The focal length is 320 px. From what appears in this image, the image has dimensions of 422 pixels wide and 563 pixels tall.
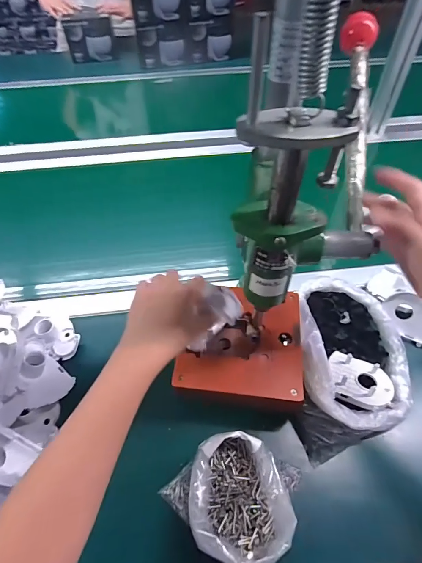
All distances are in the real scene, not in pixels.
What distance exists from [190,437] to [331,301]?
0.896 ft

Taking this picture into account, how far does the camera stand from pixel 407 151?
1.251m

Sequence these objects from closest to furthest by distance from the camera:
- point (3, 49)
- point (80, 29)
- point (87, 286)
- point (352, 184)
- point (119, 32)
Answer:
point (352, 184) → point (87, 286) → point (80, 29) → point (119, 32) → point (3, 49)

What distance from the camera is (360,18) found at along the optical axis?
0.312m

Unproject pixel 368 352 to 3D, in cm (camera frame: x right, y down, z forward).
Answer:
(22.1, 10.0, 45.6)

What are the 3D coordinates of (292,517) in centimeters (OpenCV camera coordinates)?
(7.8, 22.7, 31.1)

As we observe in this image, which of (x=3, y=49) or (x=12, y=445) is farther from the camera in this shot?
(x=3, y=49)

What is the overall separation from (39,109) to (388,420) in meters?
1.675

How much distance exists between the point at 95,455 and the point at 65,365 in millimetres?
210

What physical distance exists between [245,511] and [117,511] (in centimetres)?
13.4

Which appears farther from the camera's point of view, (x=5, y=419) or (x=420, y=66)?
(x=420, y=66)

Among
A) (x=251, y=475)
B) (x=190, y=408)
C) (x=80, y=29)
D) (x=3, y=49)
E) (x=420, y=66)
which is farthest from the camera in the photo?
(x=3, y=49)

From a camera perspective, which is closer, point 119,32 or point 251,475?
point 251,475

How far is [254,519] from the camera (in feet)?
1.045

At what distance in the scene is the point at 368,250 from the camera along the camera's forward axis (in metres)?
0.297

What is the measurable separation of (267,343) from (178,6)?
45.05 inches

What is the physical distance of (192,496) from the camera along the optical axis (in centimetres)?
31.9

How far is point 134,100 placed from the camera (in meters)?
1.497

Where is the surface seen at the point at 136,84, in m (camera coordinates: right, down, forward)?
(-0.334, -0.883, 1.452)

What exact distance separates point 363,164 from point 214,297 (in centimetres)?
20.7

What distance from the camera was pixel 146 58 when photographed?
1086 mm

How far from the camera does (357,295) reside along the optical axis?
46.5 centimetres

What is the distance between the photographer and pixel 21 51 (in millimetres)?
1856
